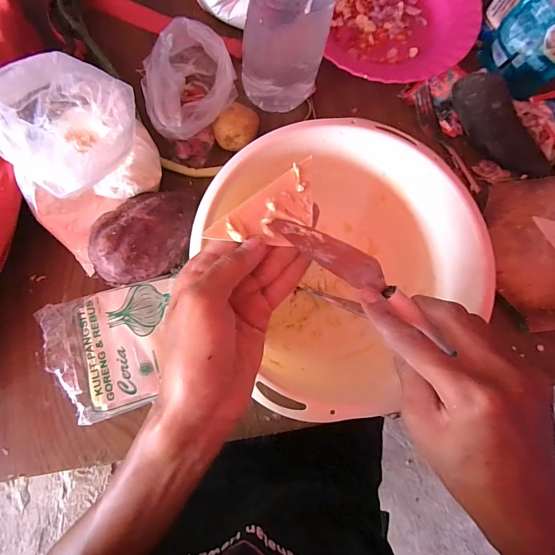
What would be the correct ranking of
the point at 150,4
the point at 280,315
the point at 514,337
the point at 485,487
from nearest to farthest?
the point at 485,487, the point at 280,315, the point at 514,337, the point at 150,4

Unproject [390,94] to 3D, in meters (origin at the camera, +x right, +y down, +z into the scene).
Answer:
(0.132, -0.220, 0.451)

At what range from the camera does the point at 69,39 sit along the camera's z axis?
0.359 m

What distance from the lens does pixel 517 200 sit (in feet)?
1.418

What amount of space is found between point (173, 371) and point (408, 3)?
547 millimetres

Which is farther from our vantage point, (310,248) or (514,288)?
(514,288)

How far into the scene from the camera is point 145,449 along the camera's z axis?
20.8 centimetres

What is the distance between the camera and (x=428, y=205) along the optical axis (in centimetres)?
35.5

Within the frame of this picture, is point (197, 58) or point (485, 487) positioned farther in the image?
point (197, 58)

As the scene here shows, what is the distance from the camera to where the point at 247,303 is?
24.2cm

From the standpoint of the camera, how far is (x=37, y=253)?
1.193 feet

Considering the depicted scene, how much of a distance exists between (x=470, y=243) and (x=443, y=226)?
29mm

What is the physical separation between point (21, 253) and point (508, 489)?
44.4 centimetres

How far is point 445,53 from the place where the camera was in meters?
0.453

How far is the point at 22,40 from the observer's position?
360mm

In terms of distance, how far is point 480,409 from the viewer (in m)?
0.205

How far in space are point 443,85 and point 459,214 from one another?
0.230m

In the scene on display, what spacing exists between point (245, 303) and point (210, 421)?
75mm

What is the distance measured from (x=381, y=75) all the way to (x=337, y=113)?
62 mm

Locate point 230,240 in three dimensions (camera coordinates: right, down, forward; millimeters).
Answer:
(-33, -24, 235)

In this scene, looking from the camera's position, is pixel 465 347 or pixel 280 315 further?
pixel 280 315

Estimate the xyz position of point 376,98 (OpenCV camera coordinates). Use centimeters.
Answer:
(11.5, -21.5, 44.8)

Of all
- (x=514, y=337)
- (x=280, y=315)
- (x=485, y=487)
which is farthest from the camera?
(x=514, y=337)
